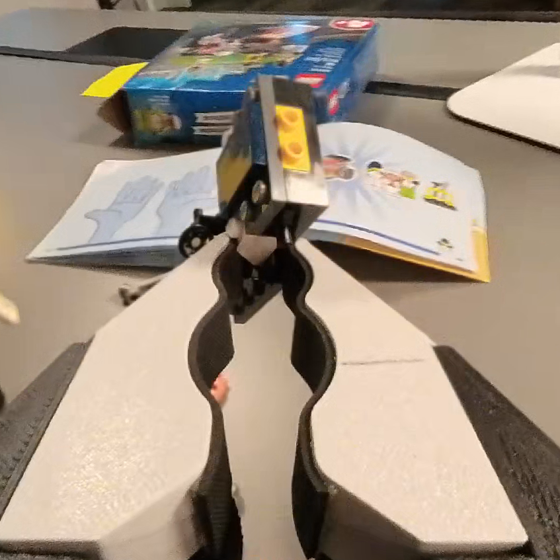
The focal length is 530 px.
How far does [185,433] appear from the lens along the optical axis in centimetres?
7.8

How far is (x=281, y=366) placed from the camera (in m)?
0.233

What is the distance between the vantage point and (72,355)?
9.2 cm

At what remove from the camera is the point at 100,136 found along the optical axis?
44.2cm

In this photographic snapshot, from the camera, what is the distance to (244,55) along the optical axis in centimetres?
40.3

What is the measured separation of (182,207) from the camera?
310 mm

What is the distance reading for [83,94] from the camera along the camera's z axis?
0.523m

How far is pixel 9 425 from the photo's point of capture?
0.257 ft

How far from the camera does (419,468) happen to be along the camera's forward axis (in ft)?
0.240
